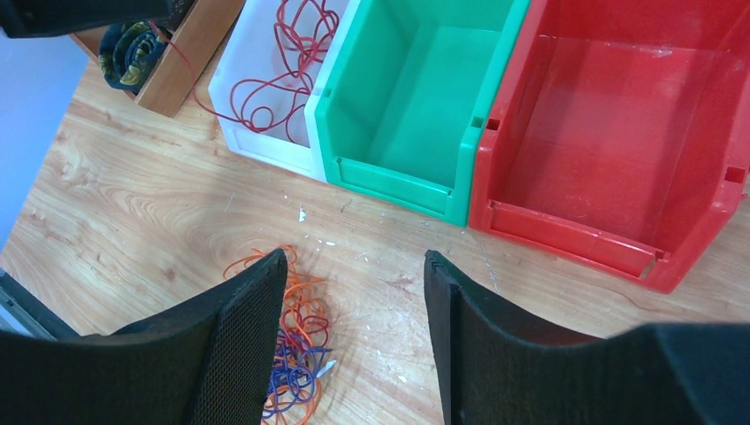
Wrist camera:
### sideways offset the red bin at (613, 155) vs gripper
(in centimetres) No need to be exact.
17cm right

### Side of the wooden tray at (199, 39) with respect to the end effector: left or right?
left

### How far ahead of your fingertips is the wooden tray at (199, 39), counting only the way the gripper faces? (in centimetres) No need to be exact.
34cm

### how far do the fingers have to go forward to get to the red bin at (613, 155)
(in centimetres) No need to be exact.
12cm

